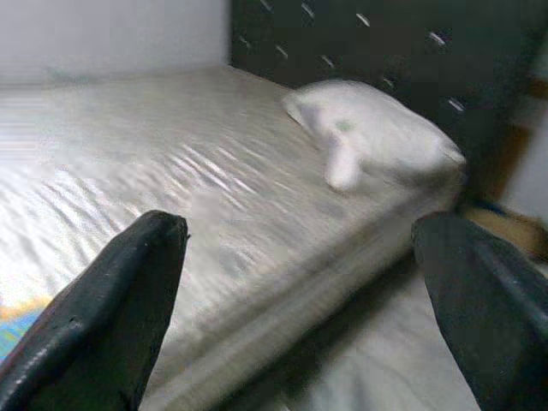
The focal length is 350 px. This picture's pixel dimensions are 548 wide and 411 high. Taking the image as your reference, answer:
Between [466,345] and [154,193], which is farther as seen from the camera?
[154,193]

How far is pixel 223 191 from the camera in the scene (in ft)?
2.614

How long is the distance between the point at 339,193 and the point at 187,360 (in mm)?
506

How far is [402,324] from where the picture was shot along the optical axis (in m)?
0.944

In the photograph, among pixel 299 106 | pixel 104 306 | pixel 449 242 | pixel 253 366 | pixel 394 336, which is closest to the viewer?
pixel 104 306

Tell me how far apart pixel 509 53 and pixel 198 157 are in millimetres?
878

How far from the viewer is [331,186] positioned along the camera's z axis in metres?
0.854

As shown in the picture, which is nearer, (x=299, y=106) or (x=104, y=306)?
(x=104, y=306)

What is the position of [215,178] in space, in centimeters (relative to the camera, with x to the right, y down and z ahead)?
(-14.1, -5.6, 83.8)

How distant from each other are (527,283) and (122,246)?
8.0 centimetres

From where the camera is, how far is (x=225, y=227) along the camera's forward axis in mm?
693

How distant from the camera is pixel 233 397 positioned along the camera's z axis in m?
0.627

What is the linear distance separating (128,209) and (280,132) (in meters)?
0.553

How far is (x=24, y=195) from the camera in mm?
722

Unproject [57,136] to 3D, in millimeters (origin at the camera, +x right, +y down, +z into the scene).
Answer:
(-590, -178, 947)

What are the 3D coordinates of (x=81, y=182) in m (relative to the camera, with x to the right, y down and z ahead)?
(-0.430, -0.042, 0.776)

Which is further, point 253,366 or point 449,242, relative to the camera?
point 253,366

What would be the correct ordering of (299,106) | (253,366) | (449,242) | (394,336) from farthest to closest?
(299,106), (394,336), (253,366), (449,242)

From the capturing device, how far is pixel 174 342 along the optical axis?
0.489m

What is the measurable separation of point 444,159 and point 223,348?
0.683 metres

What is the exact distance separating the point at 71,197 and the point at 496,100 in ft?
3.682

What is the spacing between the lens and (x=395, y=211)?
2.751ft

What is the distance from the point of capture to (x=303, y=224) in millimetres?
729
